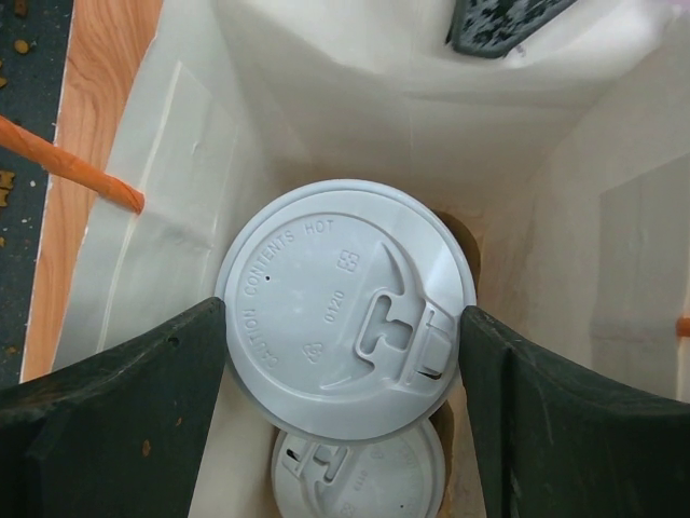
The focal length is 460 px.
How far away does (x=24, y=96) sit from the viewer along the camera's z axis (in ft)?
0.873

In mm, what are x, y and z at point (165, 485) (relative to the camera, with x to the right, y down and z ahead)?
(-40, 51, 105)

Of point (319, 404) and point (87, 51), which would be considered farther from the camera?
point (87, 51)

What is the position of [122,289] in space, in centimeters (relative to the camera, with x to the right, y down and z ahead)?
(-5.8, 0.8, 12.2)

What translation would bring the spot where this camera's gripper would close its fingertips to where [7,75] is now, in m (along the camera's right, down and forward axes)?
(-0.189, -0.120, 0.113)

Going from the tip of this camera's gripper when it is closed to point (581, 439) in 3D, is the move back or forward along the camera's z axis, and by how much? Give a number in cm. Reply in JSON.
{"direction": "back", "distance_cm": 8.6}

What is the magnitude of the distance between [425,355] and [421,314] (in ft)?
0.040

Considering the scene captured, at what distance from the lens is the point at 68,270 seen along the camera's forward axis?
0.263 metres

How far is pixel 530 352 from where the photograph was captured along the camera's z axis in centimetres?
9.9

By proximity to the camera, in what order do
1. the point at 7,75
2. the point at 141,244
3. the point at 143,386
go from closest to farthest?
the point at 143,386 → the point at 141,244 → the point at 7,75

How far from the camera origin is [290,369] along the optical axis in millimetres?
145

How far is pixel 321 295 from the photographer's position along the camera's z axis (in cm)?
14.6

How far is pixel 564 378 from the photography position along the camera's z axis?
84 mm

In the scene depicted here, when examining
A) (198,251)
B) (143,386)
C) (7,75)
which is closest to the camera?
(143,386)

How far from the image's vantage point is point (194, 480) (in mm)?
122

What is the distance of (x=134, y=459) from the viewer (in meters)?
0.091

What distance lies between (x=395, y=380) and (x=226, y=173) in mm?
94

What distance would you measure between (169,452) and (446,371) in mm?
78

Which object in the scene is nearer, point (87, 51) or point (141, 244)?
point (141, 244)

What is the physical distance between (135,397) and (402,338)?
0.078 m

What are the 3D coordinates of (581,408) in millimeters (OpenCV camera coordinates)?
(34, 22, 66)

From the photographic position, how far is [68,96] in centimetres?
26.4

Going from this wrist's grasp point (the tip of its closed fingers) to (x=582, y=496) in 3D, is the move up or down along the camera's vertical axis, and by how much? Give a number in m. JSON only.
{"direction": "down", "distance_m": 0.017}

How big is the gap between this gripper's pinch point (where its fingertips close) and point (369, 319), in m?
0.011

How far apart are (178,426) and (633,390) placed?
0.097 metres

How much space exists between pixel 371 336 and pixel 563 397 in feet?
0.250

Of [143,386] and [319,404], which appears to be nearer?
[143,386]
